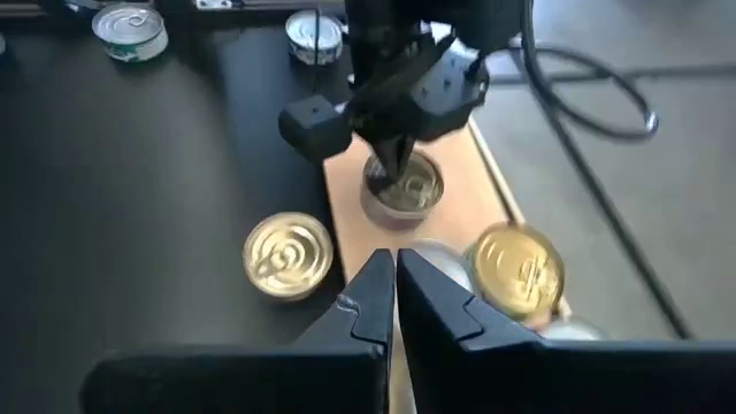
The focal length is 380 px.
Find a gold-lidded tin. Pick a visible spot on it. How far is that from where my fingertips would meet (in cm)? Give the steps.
Where the fingertips would meet: at (402, 271), depth ~ 10.9 cm
Gold-lidded tin: at (288, 248), depth ~ 37.7 cm
Forward = object depth - fingertip depth = 37.7 - 10.9 = 26.8 cm
Right of the fingertips ~ -8.9 cm
Down from the fingertips ~ 2.3 cm
Straight-line distance = sqrt(forward**2 + right**2 + down**2) = sqrt(26.8**2 + (-8.9)**2 + 2.3**2) = 28.3 cm
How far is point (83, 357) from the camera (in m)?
0.34
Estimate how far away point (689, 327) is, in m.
1.34
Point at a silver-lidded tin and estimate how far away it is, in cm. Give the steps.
Position in the image: (397, 207)
Edges: (360, 196), (442, 187)
Size in the image = sqrt((442 - 360)**2 + (196 - 187)**2) = 82 px
Actual size ~ 8.8 cm
Distance from the camera = focal length * actual size / size in the image = 380 * 8.8 / 82 = 40.8 cm
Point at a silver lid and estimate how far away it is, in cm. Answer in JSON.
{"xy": [127, 23], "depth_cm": 51.4}
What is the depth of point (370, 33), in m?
0.26
